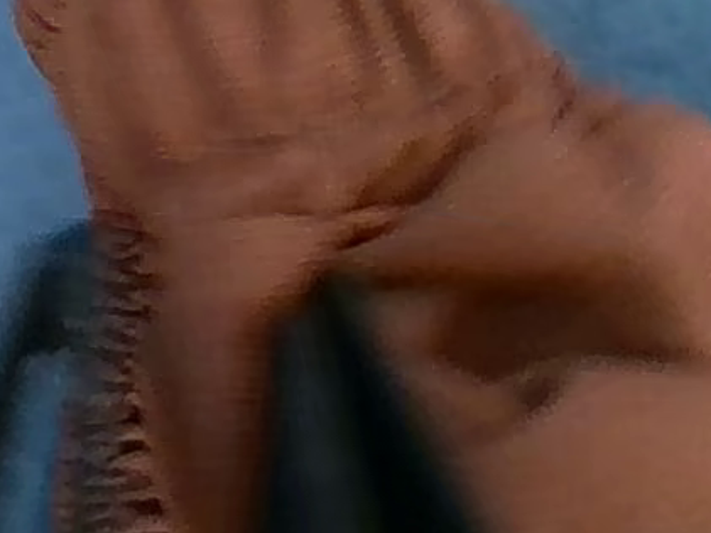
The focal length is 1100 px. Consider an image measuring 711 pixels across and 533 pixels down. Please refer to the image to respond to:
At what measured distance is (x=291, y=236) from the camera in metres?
0.14

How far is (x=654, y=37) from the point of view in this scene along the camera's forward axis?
0.24m

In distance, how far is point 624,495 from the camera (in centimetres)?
15.2

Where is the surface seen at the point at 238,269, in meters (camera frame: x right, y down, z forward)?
(-0.014, 0.000, 0.130)

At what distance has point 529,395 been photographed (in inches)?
6.08

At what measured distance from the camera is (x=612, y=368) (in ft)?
0.51

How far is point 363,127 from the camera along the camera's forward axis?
0.14 meters

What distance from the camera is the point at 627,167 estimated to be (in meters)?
0.16

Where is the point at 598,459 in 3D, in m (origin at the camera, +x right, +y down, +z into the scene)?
(0.030, 0.025, 0.152)

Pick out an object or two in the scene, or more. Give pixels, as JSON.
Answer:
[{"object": "gathered waistband", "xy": [184, 96]}]

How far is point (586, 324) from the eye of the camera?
161mm
